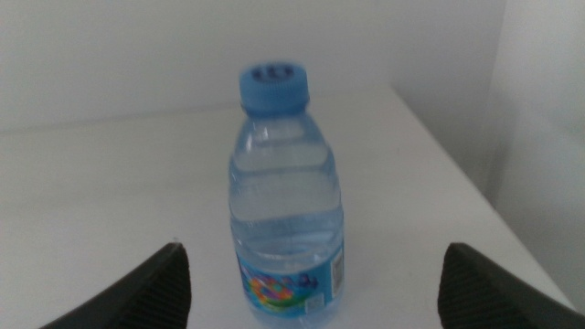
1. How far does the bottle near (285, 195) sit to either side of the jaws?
1.0 cm to the left.
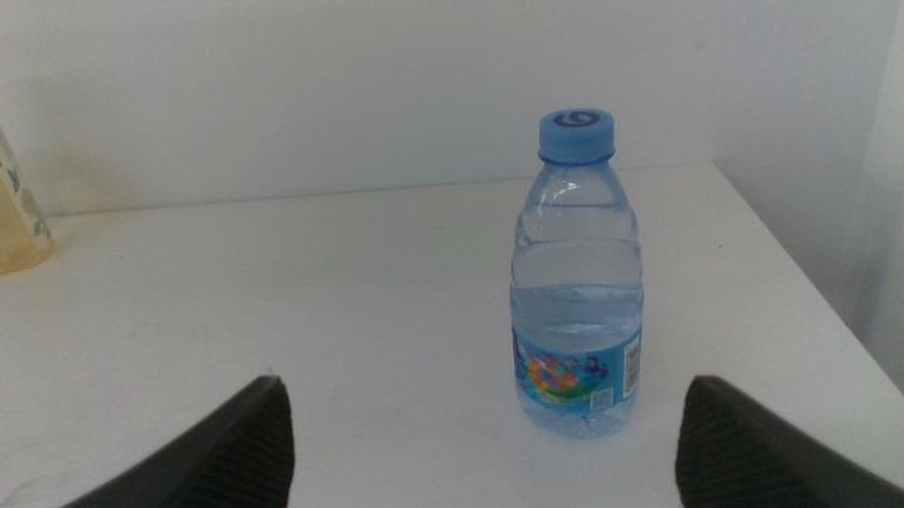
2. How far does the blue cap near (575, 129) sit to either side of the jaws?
4.1 cm to the right.
